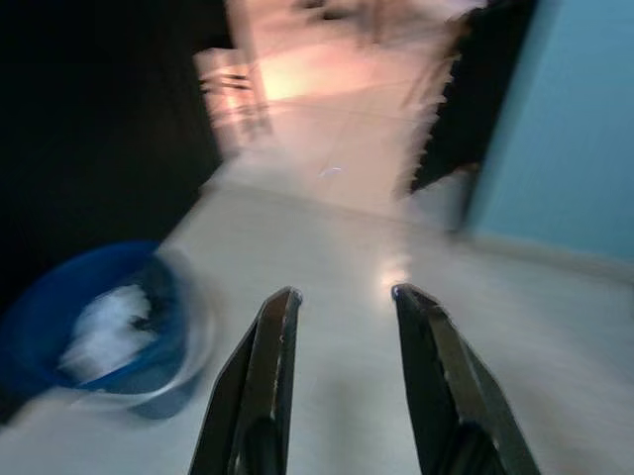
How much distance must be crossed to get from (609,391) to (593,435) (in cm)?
10.7

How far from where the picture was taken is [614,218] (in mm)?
895

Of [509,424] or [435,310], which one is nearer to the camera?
[509,424]

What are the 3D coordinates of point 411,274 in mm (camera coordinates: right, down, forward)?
(250, 103, 1097)

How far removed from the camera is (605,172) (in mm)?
838

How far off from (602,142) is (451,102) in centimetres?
32.4

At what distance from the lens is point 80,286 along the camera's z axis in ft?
2.783

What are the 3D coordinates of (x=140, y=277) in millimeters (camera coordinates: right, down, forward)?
(-386, 89, 881)

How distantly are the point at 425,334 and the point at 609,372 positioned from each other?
1025mm

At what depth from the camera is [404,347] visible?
4.03 inches

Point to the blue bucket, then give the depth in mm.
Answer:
(59, 328), 801 mm

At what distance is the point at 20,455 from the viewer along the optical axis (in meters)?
0.846

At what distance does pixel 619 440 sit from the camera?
79.0 centimetres

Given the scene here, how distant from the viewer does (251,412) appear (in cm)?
6.7

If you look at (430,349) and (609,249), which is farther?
(609,249)

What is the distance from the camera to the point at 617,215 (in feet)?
2.914

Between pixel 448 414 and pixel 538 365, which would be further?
pixel 538 365

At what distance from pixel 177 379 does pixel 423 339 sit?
810 mm
